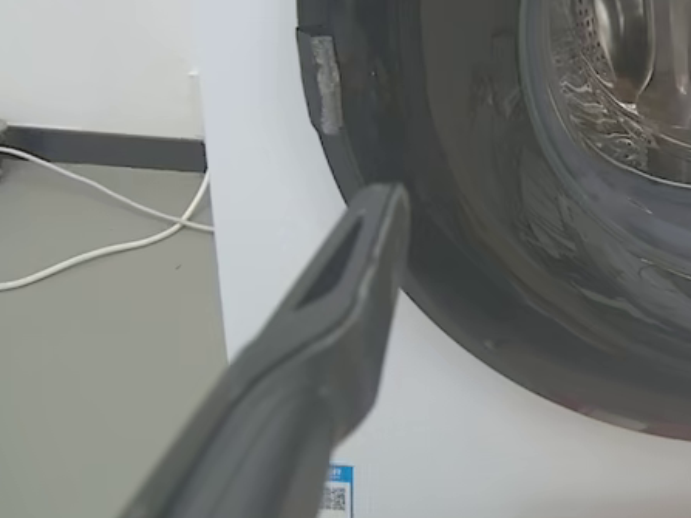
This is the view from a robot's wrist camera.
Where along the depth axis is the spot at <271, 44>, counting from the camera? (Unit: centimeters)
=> 37.5
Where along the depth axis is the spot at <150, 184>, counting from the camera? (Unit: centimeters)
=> 116.2
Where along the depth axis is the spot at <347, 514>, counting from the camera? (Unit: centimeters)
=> 59.8
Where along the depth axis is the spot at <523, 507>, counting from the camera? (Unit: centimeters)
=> 56.9
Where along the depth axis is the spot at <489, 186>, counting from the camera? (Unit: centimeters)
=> 38.1
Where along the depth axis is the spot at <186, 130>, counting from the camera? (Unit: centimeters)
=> 114.7
